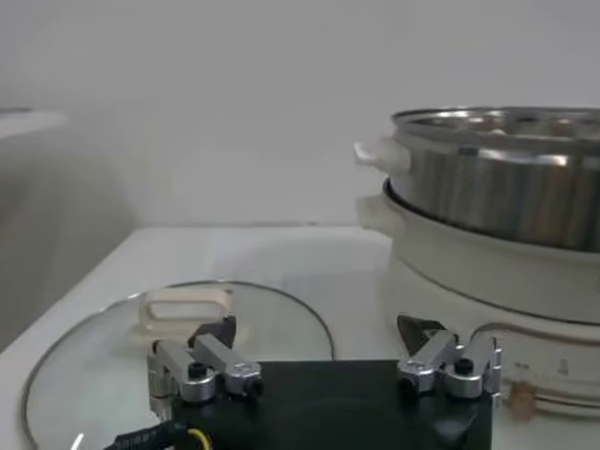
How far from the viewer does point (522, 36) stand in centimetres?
62.5

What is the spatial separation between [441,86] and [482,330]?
0.47 m

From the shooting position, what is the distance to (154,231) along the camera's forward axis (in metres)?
0.71

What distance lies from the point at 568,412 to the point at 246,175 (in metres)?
0.56

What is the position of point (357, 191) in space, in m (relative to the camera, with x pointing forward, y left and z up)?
(0.719, -0.102, 0.060)

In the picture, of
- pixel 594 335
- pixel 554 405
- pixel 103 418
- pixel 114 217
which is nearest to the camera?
pixel 594 335

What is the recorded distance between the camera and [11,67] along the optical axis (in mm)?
654

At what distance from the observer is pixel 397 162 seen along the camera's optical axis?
13.73 inches

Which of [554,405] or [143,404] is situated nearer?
[554,405]

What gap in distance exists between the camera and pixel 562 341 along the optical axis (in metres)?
0.28

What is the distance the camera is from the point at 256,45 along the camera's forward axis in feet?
2.09

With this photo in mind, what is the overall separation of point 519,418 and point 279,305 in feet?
0.89

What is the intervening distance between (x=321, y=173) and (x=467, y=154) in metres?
0.43

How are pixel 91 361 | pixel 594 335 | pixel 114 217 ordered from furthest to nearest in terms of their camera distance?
pixel 114 217 → pixel 91 361 → pixel 594 335

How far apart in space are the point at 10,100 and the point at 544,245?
2.631ft

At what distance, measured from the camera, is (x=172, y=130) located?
686mm

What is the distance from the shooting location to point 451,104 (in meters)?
0.66

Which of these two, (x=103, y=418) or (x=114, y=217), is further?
(x=114, y=217)

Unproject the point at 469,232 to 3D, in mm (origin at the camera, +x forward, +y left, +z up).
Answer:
(296, -125, -6)

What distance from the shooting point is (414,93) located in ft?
2.16

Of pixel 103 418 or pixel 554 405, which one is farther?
pixel 103 418

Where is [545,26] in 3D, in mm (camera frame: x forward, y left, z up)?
(619, -379, 306)

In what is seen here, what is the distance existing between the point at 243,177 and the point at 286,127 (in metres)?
0.12
